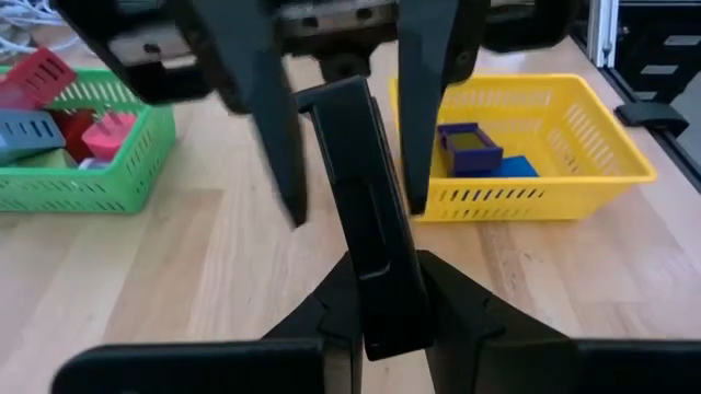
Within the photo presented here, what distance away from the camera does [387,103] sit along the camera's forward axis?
1.132 feet

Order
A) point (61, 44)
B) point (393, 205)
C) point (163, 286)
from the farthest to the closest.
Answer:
point (61, 44) → point (163, 286) → point (393, 205)

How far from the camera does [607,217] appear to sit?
262 millimetres

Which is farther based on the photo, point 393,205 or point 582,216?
point 582,216

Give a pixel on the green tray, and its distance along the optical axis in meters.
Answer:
(130, 174), 0.235 meters

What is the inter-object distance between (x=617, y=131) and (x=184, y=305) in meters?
0.30

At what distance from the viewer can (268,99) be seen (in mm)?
103

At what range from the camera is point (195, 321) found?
0.21m

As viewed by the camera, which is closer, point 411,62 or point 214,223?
point 411,62

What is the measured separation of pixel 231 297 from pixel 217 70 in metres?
0.15

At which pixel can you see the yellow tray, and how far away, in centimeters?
(613, 164), 23.5 centimeters

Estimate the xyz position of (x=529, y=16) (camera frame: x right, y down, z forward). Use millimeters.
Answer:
(74, -77, 147)

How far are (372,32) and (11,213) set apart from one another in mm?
296

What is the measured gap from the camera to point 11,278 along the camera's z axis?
0.23 metres

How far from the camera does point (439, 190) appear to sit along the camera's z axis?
21.9cm

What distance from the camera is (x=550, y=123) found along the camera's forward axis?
0.29 m

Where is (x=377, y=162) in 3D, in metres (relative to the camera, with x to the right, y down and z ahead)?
(0.006, -0.009, 0.083)

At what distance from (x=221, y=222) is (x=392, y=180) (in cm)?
20.3

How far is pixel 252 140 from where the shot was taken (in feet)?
1.02
